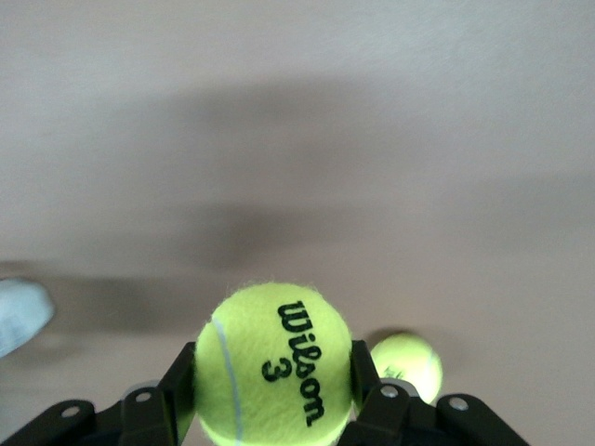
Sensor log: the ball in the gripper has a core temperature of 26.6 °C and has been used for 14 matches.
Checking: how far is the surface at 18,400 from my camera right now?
489 millimetres.

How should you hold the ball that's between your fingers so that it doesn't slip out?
Keep a finger on each side of its middle and squeeze firmly but gently.

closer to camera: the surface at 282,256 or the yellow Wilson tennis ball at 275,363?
The yellow Wilson tennis ball at 275,363.

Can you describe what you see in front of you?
A yellow-green tennis ball marked Wilson 3 sits between my black gripper fingers, above a plain, pale greyish surface with soft shadows. A second yellow-green ball is partly hidden behind the right finger. Part of a rounded, pale blue object shows at the left edge.

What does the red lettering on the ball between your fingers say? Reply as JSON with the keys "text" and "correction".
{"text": "Wilson 3", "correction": "The lettering is black, not red."}

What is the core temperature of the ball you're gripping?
26.6 °C

